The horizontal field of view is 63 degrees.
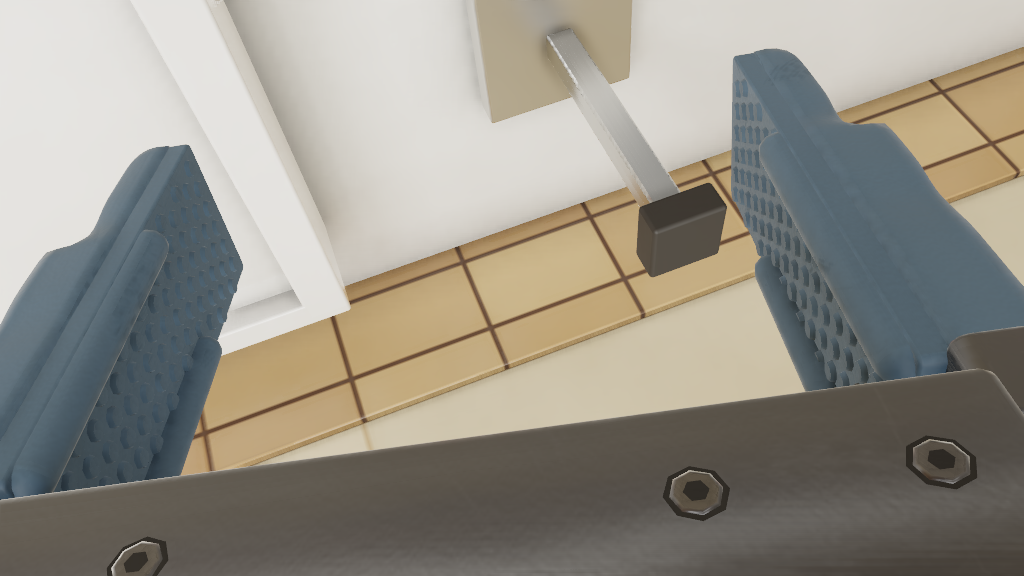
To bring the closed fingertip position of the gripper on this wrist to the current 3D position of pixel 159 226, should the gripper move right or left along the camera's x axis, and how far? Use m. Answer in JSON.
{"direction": "left", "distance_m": 0.047}

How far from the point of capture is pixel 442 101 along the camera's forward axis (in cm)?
49.0

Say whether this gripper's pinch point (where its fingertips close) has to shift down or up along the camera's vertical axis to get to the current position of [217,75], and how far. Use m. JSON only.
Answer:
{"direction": "up", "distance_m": 0.065}

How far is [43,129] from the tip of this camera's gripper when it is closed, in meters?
0.275

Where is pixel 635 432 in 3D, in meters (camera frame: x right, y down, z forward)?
(0.010, 0.012, 0.067)

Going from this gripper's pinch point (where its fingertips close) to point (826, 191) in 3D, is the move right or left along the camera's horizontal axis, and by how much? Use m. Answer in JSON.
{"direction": "right", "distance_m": 0.048}

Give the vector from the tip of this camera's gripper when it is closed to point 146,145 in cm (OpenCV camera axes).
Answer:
(-15.6, -4.2, 22.0)

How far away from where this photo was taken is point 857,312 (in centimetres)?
9.0

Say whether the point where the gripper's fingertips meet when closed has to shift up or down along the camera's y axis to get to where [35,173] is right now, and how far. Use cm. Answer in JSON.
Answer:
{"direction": "up", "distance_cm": 2.8}

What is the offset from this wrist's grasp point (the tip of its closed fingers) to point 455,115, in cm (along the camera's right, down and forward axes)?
(-2.7, -8.3, 35.1)

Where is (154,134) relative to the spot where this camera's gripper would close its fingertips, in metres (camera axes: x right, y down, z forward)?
(-0.151, -0.046, 0.217)

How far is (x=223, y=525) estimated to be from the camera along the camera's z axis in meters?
0.066

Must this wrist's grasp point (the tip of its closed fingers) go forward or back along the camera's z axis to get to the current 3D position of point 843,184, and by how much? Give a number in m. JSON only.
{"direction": "back", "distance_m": 0.046}

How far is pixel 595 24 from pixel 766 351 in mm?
241

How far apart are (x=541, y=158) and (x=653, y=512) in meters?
0.514

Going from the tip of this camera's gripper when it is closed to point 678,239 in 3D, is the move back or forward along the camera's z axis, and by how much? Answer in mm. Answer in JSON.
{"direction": "forward", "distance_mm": 218}

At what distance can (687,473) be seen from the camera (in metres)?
0.063

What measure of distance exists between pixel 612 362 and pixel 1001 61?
0.413 meters

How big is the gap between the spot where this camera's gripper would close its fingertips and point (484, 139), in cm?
38.4

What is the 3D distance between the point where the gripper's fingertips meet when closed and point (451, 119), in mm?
363
